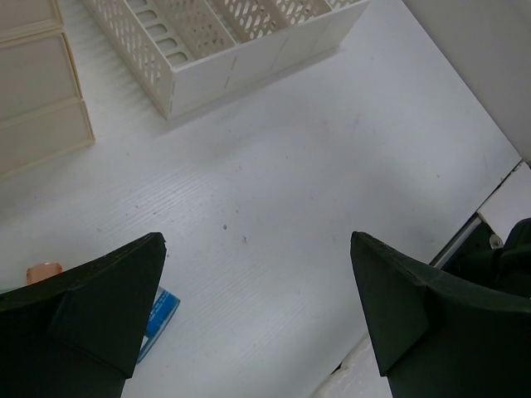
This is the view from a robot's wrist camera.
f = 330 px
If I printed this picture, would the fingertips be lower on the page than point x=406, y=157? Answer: yes
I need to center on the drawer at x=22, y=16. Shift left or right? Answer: left
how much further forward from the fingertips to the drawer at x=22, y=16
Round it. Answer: 0.12 meters
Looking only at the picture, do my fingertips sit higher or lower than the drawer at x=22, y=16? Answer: lower
